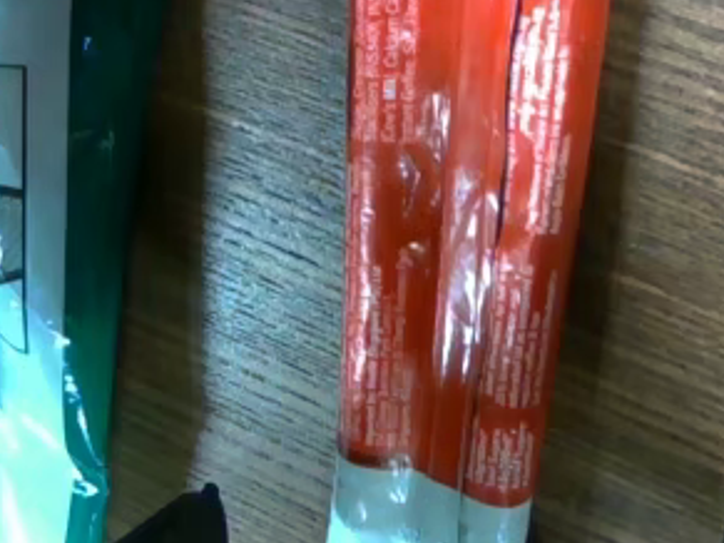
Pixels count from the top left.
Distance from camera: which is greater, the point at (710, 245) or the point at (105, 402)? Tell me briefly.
Probably the point at (105, 402).

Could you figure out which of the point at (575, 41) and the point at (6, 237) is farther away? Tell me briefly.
That would be the point at (6, 237).

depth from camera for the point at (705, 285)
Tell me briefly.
Depth: 8.8 centimeters.

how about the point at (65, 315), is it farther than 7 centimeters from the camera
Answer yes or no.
Yes

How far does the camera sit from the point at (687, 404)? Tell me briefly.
About 9.4 centimeters from the camera.

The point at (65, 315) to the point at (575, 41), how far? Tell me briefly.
~7.5 centimeters

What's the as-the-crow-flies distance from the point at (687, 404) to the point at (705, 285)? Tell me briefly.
I'd say 1.5 centimeters.

